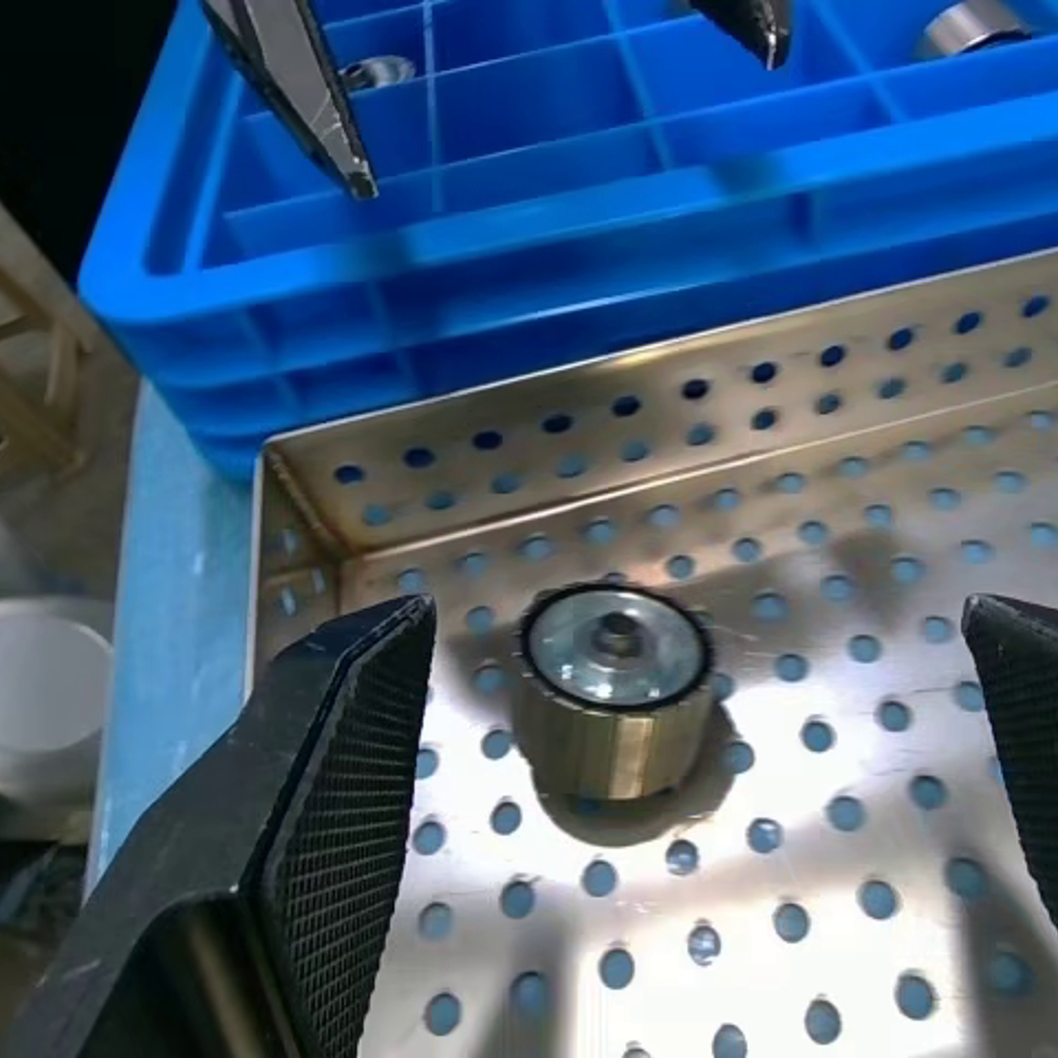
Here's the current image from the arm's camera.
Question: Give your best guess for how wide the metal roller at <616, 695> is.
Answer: About 1.2 inches.

